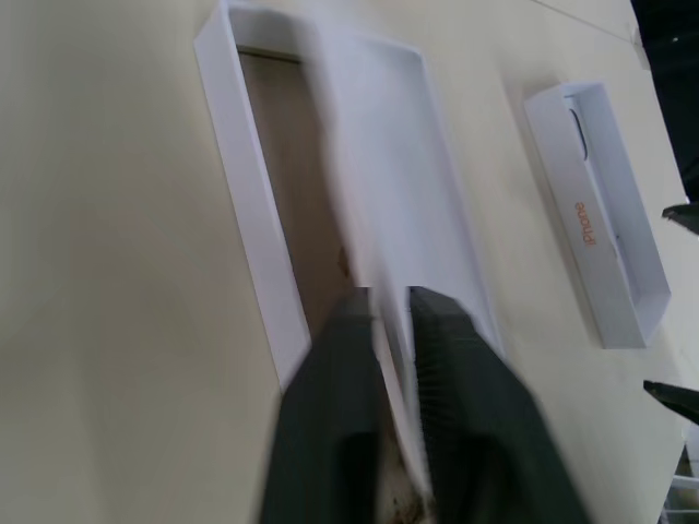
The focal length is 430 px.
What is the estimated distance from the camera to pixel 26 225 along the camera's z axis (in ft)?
0.30

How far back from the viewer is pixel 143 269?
105 millimetres

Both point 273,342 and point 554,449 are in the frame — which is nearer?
point 554,449

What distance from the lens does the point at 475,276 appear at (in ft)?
0.62

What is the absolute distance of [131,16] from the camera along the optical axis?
0.11 metres

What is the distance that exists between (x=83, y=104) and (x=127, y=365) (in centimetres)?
6.3

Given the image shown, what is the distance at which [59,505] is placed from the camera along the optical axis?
0.09m

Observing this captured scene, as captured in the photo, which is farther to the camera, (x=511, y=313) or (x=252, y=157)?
(x=511, y=313)

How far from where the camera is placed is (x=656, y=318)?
0.31 metres

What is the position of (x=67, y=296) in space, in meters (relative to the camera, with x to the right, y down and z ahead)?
(-0.062, 0.007, 0.094)

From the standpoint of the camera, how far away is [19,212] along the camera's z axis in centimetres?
9.0

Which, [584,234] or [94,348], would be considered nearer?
[94,348]

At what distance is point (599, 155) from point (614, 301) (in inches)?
4.51

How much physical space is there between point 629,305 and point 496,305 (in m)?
0.13

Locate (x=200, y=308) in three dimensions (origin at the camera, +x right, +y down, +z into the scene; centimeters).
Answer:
(-3.9, 1.2, 11.2)

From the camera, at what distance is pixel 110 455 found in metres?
0.09

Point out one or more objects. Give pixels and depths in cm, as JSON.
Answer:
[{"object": "lid", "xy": [600, 218], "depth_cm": 27.7}, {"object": "white box", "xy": [257, 218], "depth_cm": 11.9}]

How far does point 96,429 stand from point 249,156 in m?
0.07
